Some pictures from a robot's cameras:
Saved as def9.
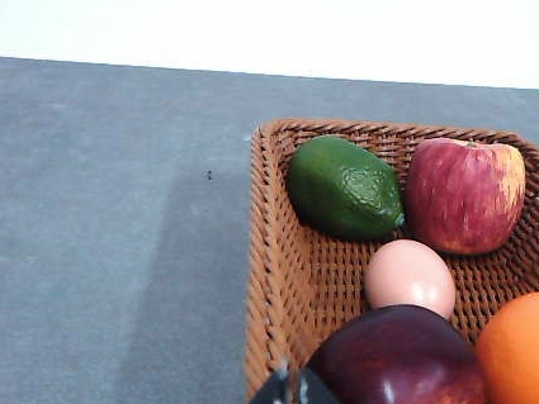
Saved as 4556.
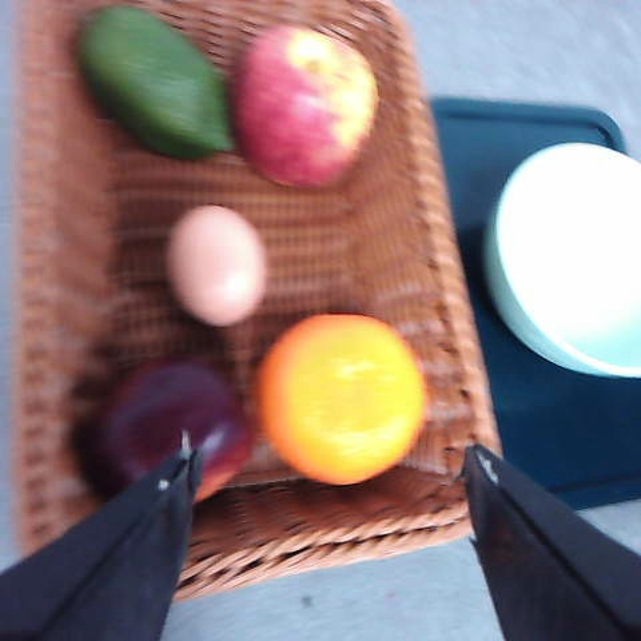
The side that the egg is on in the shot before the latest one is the right.
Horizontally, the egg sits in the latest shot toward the left.
